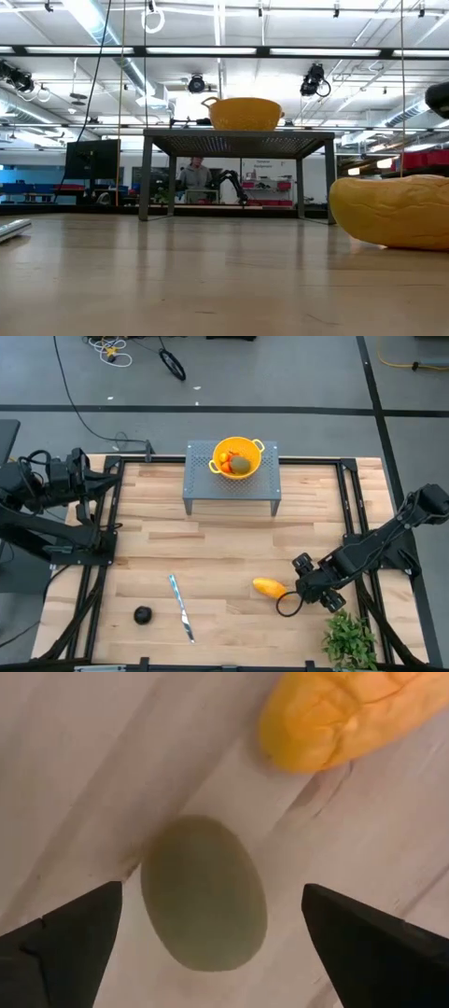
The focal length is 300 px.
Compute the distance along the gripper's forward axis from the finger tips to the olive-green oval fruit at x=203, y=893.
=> approx. 0.013 m
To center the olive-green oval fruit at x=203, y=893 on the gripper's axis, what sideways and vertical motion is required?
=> 0.005 m to the left, then 0.008 m down
